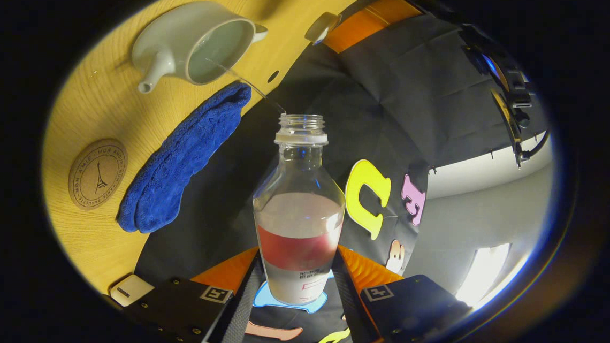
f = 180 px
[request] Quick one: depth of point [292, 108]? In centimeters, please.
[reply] 57.9
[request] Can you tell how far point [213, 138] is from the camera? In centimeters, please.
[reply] 27.6
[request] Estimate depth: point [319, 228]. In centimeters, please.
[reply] 9.1
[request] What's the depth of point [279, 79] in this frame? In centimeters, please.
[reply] 51.5
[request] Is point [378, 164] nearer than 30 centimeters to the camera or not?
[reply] No.
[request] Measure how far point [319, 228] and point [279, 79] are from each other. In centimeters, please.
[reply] 59.1
